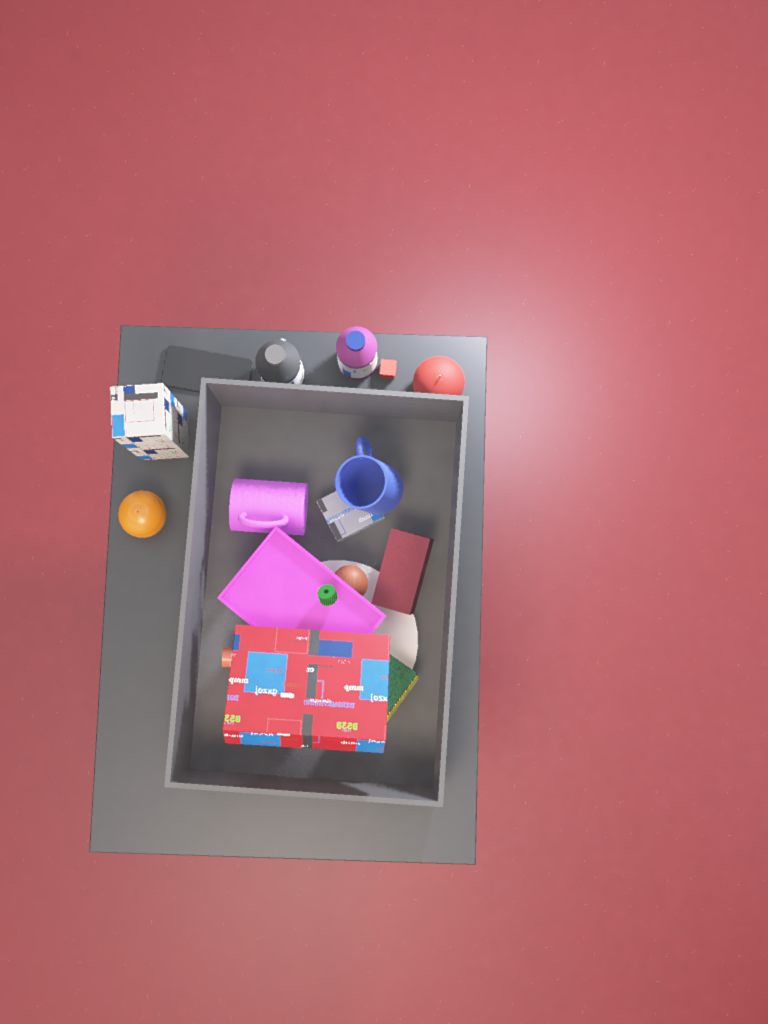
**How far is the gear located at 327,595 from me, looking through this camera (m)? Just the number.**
1.67

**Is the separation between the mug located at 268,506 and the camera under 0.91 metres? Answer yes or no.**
No

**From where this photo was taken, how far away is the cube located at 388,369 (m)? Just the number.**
1.84

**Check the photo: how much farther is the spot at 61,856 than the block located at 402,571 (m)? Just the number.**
0.63

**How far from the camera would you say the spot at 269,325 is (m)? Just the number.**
2.52

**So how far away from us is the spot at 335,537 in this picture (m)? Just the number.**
1.80

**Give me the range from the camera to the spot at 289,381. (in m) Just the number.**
1.76

